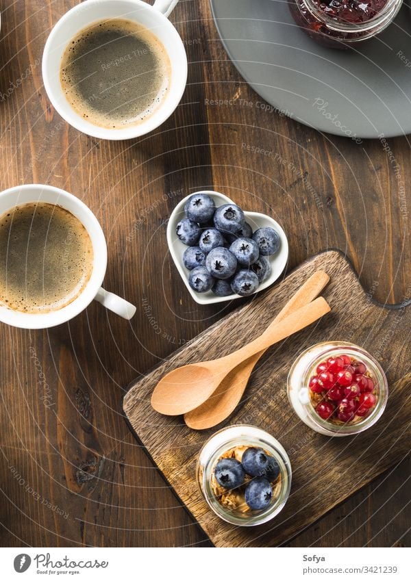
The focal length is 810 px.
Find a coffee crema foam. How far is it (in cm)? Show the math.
Location: (115, 73)
Edges: (63, 87), (168, 59)
Span in pixels = √((168 - 63)² + (87 - 59)²) = 109 px
Actual span ≈ 6.6 cm
Distance = focal length × actual span / span in pixels = 810 × 6.6 / 109 = 49.0 cm
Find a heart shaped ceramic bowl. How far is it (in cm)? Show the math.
Location: (253, 223)
Edges: (167, 241), (288, 253)
Span in pixels = √((288 - 167)² + (253 - 241)²) = 122 px
Actual span ≈ 7.4 cm
Distance = focal length × actual span / span in pixels = 810 × 7.4 / 122 = 49.1 cm
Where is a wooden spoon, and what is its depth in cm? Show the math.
Location: (214, 371)
Edges: (153, 406), (327, 302)
Span in pixels = √((327 - 153)² + (406 - 302)²) = 203 px
Actual span ≈ 12.3 cm
Distance = focal length × actual span / span in pixels = 810 × 12.3 / 203 = 49.1 cm
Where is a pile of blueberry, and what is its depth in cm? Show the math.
Location: (224, 248)
Edges: (184, 206), (258, 284)
Span in pixels = √((258 - 184)² + (284 - 206)²) = 108 px
Actual span ≈ 6.4 cm
Distance = focal length × actual span / span in pixels = 810 × 6.4 / 108 = 48.0 cm
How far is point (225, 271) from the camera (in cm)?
47.1
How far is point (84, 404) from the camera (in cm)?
50.7
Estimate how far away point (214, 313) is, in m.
0.51
